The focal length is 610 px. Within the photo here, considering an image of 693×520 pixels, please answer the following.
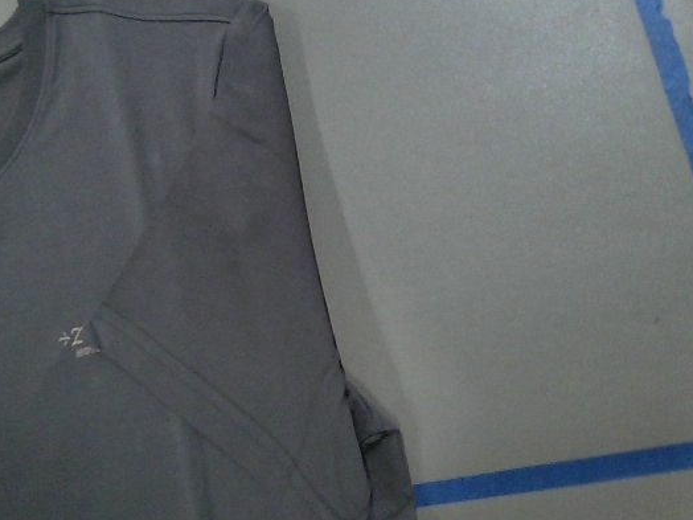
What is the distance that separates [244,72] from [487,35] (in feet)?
0.403

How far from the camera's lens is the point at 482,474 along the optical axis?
261mm

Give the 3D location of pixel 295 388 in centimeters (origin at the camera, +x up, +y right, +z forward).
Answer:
(-6.0, -2.4, 28.9)

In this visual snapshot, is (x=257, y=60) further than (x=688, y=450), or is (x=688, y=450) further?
(x=257, y=60)

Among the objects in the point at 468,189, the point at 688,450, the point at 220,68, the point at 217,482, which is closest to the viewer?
the point at 688,450

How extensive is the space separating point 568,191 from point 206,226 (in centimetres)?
17.4

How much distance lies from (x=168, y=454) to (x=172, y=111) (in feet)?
0.585

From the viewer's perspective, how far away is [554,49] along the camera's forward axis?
268 mm

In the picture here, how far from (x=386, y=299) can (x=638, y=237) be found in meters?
0.108

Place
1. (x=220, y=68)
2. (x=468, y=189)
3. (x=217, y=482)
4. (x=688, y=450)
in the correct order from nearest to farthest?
(x=688, y=450)
(x=468, y=189)
(x=217, y=482)
(x=220, y=68)

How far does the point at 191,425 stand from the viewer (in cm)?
30.4

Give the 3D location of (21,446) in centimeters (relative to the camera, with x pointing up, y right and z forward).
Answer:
(-10.3, -17.8, 33.5)

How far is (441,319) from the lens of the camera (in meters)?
0.272

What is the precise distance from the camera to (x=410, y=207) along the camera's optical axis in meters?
0.281

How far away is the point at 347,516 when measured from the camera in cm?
27.4

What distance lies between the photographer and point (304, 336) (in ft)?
0.954

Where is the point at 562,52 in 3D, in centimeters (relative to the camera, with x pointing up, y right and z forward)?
(9.1, 9.5, 26.7)

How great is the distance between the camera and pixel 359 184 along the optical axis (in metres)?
0.291

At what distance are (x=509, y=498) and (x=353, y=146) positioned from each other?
17.0cm

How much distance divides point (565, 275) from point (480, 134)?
7.2 centimetres

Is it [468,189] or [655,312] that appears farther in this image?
[468,189]

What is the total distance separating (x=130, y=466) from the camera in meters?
0.312

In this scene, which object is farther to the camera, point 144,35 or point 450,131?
point 144,35
